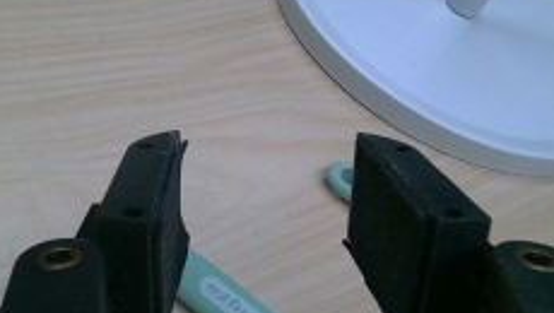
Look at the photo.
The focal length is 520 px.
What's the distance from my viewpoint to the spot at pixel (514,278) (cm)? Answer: 7.0 centimetres from the camera.
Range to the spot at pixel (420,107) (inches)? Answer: Around 9.1 inches.
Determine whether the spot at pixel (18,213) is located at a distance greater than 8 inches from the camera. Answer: No
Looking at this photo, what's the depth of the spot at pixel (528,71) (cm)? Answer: 28.3 centimetres.
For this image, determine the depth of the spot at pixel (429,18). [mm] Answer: Roughly 282 millimetres.
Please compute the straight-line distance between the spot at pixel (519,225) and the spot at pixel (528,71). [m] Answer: They're about 0.098 metres apart.
